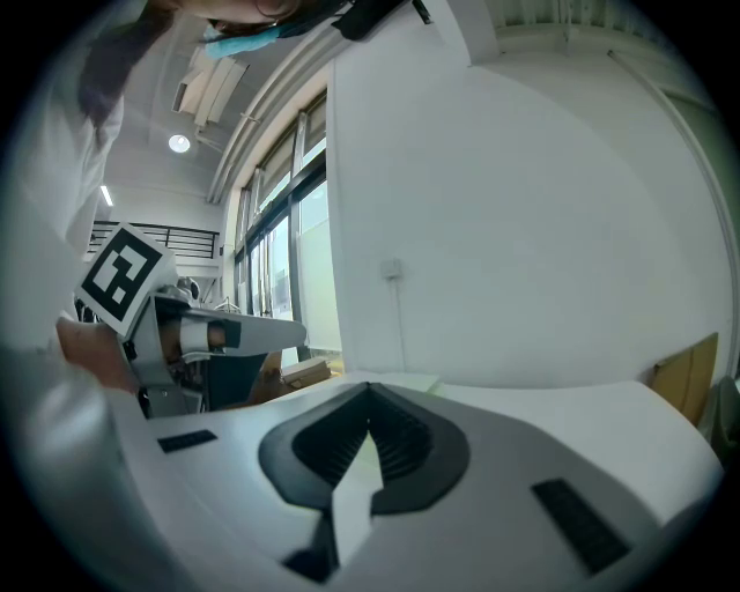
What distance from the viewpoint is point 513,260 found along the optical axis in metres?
0.515

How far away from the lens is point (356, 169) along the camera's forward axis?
93.0 cm

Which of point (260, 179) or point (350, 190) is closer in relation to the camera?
point (350, 190)

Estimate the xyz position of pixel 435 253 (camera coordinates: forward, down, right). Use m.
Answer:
(0.686, -0.171, 0.261)

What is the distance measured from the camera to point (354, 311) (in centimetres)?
93.2

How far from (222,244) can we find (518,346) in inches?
195.50

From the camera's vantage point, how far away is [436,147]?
2.143 ft

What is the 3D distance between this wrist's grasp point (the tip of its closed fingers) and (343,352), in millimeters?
899

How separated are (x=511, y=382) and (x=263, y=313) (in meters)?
2.714

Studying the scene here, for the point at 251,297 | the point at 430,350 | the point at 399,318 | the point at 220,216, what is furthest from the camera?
the point at 220,216

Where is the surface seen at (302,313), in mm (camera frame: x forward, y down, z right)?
(1778, 200, -744)

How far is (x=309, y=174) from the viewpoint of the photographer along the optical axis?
1625 millimetres

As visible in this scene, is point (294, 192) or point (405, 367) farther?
point (294, 192)

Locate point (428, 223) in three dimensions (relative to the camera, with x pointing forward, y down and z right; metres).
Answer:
(0.699, -0.308, 0.241)

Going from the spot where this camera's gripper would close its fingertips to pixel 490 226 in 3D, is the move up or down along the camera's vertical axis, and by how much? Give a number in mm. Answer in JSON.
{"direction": "up", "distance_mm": 313}

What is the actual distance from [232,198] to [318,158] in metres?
3.504

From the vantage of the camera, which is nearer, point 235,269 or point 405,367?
point 405,367

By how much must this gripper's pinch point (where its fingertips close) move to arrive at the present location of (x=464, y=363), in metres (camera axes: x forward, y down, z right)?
(0.505, 0.216, 0.368)

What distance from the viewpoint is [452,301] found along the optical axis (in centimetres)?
64.8

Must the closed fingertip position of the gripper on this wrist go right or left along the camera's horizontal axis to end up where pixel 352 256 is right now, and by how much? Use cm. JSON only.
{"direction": "left", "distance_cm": 10.4}

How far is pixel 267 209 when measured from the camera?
2161 millimetres

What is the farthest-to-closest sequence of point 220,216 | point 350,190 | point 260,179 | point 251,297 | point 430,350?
point 220,216 > point 260,179 > point 251,297 > point 350,190 > point 430,350

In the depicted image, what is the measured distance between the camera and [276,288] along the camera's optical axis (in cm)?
209.6

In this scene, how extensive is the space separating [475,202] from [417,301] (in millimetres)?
469

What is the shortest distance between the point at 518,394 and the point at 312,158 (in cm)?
246.1

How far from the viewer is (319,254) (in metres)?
1.627

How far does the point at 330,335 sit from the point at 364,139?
1553 millimetres
